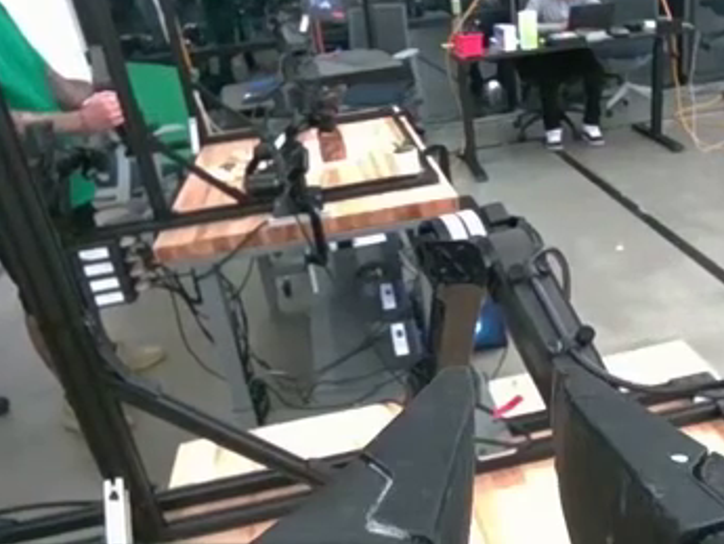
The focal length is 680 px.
am i right that pixel (670, 284) is further from camera than pixel (519, 22)
Answer:
No
am i right that pixel (443, 448) is further from camera than pixel (657, 70)
Answer:
No
am i right that pixel (263, 303) is further from camera than pixel (370, 185)
Answer:
Yes
depth from camera for pixel (680, 419)
Use meters.
Answer:
Approximately 0.83 m
need distance pixel (443, 448) to pixel (670, 284)
Use meters.
Answer:
Approximately 3.08 m
